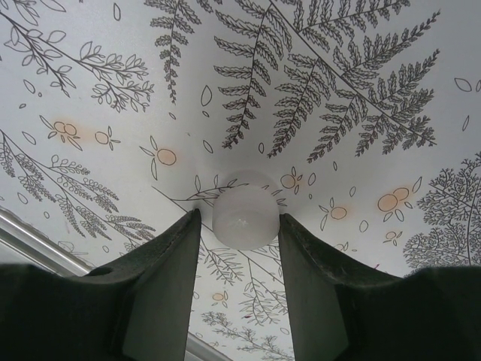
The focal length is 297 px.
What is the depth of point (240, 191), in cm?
13.9
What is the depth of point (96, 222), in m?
0.153
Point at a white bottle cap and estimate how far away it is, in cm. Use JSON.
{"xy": [246, 218], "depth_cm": 13.4}
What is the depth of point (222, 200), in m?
0.138
